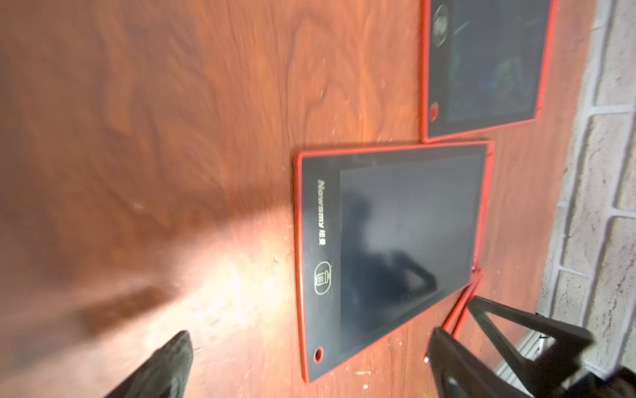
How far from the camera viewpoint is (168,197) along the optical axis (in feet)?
0.329

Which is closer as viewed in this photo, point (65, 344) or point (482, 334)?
point (65, 344)

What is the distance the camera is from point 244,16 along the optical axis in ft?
0.341

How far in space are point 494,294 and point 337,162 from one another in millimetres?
312

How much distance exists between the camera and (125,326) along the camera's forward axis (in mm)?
99

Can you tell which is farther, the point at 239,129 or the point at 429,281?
the point at 429,281

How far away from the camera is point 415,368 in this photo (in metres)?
0.238

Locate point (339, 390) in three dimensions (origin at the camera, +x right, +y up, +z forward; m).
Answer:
(0.016, -0.135, 0.182)

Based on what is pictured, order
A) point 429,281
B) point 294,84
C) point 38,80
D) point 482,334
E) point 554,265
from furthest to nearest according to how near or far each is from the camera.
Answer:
point 554,265 > point 482,334 > point 429,281 > point 294,84 > point 38,80

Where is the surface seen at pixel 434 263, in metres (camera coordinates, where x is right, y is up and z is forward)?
(0.104, -0.054, 0.218)

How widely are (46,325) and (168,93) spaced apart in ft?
0.302

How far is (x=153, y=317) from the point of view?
0.104m

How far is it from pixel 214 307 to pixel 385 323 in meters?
0.138

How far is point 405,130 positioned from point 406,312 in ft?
0.466

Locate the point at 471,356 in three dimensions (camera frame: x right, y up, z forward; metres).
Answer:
(0.049, -0.047, 0.078)

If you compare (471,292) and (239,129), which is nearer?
(239,129)

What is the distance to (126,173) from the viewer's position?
0.300 ft

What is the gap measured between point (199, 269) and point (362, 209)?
101mm

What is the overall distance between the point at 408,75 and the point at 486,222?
189 millimetres

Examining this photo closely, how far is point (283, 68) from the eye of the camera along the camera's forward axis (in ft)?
0.384

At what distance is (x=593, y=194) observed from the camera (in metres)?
0.395

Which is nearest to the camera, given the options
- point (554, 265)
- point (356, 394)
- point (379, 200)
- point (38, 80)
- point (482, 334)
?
point (38, 80)

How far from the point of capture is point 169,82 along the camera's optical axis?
0.094 metres
